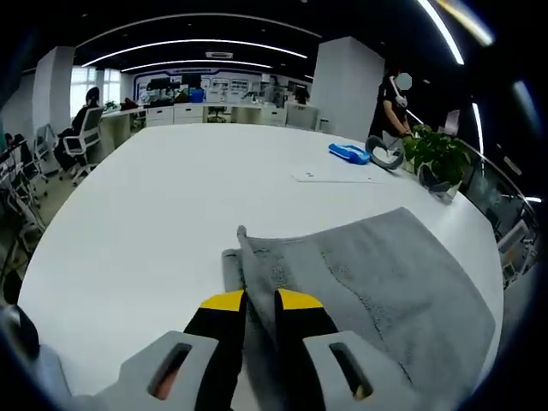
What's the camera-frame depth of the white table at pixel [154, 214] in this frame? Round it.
20 cm
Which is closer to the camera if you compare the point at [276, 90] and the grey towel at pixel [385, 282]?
The grey towel at pixel [385, 282]
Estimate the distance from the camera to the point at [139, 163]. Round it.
32 cm
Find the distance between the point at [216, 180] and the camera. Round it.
30 cm
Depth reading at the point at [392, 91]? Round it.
109 cm
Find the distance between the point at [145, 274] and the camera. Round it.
13 cm
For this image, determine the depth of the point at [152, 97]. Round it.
368 cm
